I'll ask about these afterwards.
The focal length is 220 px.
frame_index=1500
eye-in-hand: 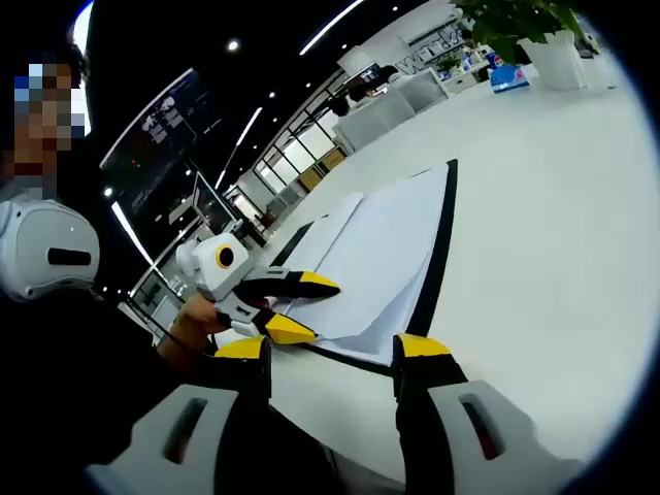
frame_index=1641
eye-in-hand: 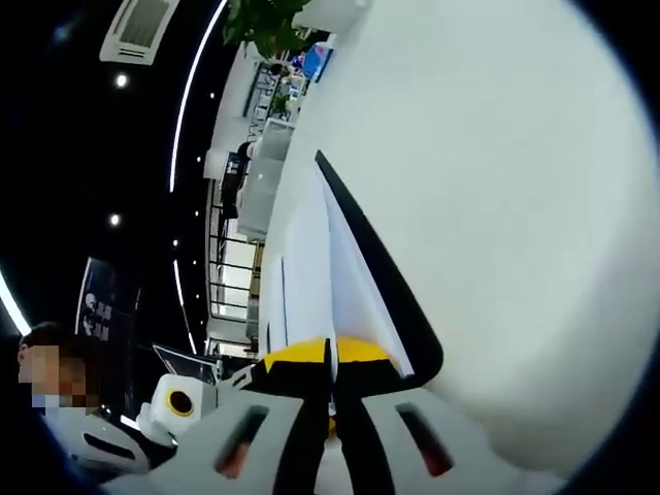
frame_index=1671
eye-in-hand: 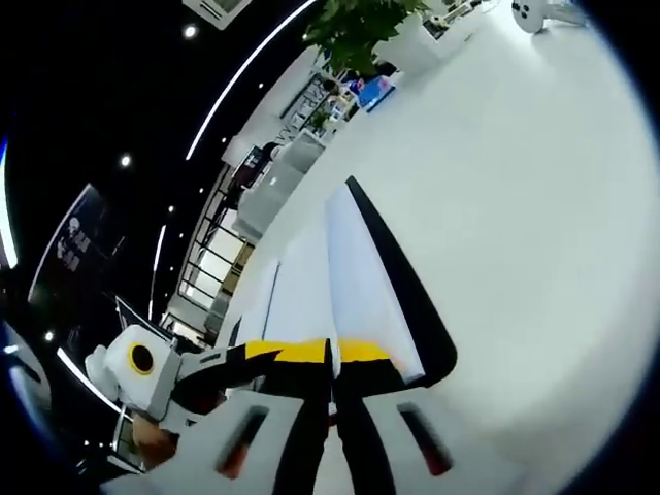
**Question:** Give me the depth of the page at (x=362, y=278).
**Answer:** 0.15 m

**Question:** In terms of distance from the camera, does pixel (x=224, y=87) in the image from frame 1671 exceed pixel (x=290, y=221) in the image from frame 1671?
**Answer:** yep

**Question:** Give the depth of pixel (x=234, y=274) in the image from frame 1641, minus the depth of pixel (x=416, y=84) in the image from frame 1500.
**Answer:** 3.97 m

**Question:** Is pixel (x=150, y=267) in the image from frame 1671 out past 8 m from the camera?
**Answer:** nope

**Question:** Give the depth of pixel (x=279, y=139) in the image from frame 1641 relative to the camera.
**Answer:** 1.69 m

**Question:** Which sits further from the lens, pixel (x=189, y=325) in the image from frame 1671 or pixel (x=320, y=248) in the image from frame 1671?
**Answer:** pixel (x=189, y=325) in the image from frame 1671

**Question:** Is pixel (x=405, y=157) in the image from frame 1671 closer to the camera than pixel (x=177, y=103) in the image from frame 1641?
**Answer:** yep

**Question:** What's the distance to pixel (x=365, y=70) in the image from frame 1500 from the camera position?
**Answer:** 2.33 m

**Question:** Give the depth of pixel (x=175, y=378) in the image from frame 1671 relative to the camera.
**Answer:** 0.13 m

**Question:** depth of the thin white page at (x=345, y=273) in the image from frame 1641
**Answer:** 0.15 m

